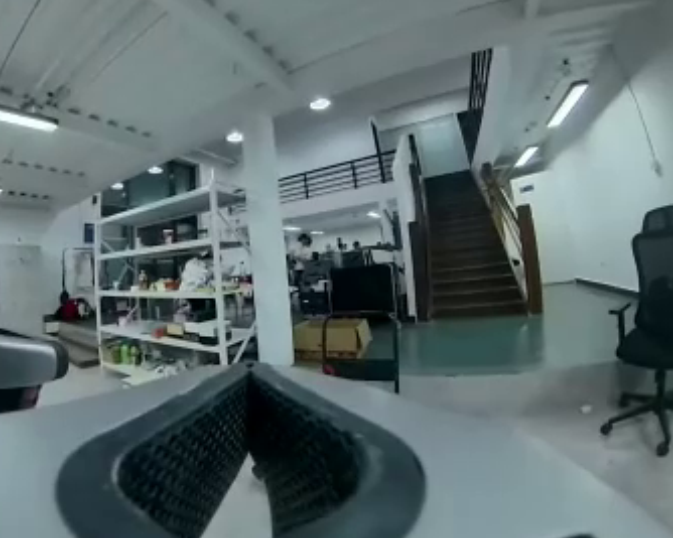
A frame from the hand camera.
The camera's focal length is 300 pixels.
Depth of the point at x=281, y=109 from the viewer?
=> Its depth is about 256.7 centimeters.
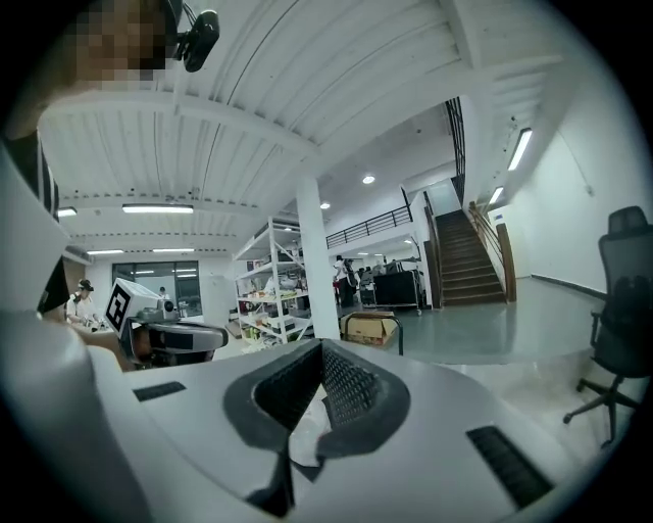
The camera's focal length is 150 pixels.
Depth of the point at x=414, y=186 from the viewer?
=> Its depth is about 695.3 centimeters.
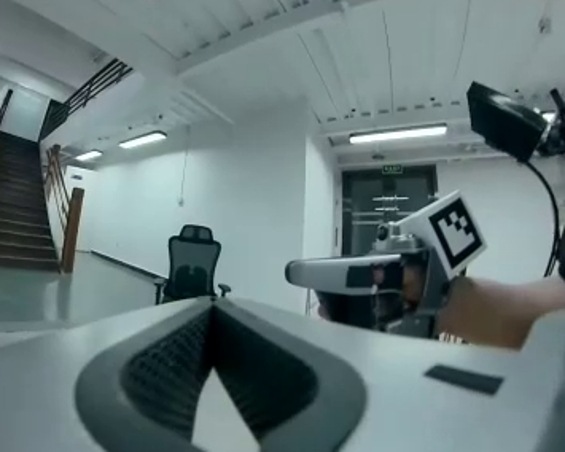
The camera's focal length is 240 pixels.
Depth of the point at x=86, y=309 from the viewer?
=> Its depth is about 175.3 centimeters.
